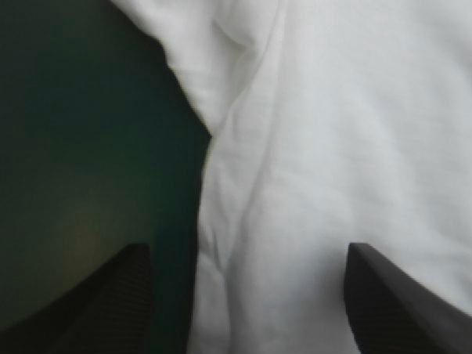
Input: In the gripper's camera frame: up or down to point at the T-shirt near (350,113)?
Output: Up.
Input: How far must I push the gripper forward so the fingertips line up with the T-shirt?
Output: Approx. 36 mm.
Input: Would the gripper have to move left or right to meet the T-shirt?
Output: Right.
